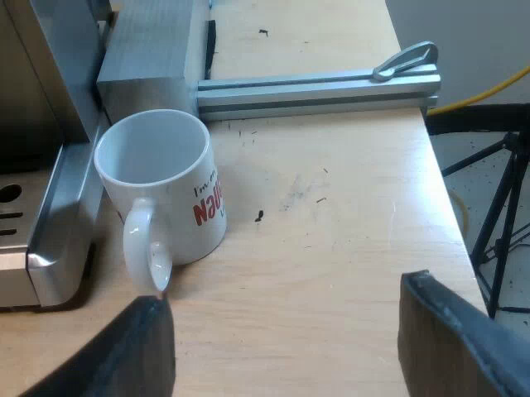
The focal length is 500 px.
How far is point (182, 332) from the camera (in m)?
0.370
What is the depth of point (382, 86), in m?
0.502
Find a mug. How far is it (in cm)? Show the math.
Position in the image: (153, 159)
Edges: (140, 112), (187, 262)
Size in the image = √((187 - 140)² + (262 - 112)²) = 157 px
Physical size ≈ 12.2 cm
Distance from the camera = focal length · physical size / size in the image = 500 · 12.2 / 157 = 38.9 cm
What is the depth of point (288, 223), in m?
0.431
